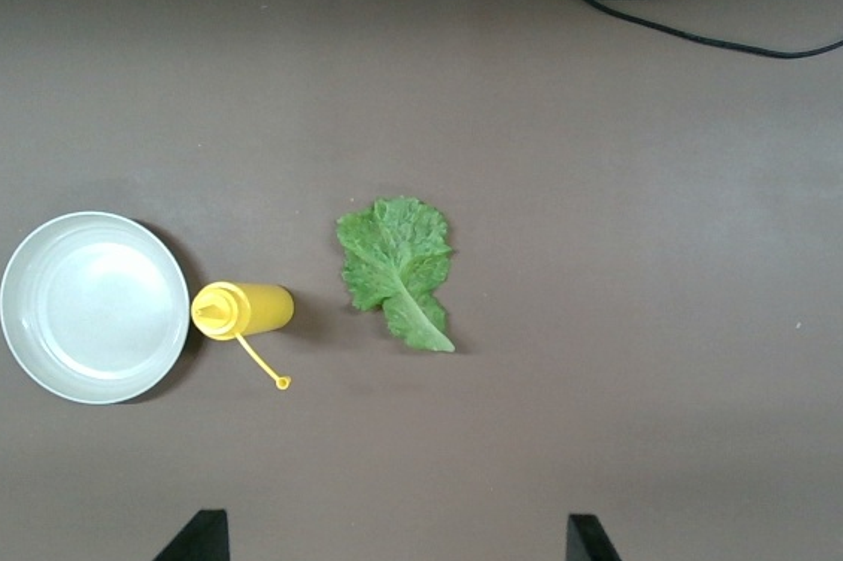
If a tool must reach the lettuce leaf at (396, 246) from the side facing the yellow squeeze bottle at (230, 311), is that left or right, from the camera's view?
Left
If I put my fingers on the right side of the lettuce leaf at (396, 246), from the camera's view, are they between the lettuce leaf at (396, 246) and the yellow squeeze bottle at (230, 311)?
No
